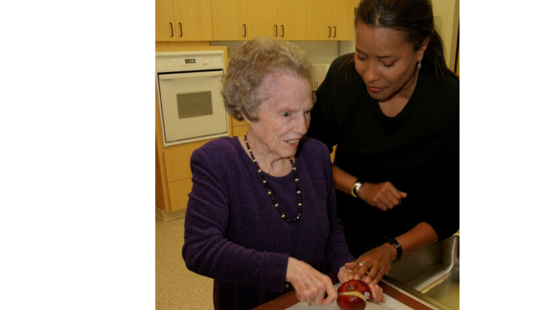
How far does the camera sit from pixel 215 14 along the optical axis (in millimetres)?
3725

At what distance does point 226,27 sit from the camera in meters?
3.83

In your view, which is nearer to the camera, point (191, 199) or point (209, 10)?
point (191, 199)

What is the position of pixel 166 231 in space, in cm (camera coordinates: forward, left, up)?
(363, 95, -67)

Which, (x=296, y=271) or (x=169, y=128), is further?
(x=169, y=128)

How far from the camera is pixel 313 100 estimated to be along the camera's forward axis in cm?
114

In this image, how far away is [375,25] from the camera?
1.14m

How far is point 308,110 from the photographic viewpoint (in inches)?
44.4

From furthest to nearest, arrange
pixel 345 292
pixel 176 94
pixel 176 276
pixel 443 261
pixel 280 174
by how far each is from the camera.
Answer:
pixel 176 94
pixel 176 276
pixel 443 261
pixel 280 174
pixel 345 292

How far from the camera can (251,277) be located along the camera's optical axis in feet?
3.23

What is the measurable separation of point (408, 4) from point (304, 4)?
3487 millimetres

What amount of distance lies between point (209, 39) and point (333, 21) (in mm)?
1675

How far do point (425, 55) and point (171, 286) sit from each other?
2.27m

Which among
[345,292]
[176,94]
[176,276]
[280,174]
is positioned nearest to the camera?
[345,292]

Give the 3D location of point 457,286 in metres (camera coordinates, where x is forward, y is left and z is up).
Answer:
(1.43, -0.65, -0.47)

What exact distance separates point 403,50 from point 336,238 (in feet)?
1.94

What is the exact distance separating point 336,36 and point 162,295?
344cm

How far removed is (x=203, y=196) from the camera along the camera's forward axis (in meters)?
1.06

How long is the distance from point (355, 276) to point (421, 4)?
2.60 ft

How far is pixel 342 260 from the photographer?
3.87ft

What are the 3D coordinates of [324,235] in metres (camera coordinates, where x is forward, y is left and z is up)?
(1.21, -0.15, -0.24)

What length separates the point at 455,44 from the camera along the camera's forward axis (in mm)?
4679

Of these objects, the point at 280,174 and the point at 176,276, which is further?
the point at 176,276
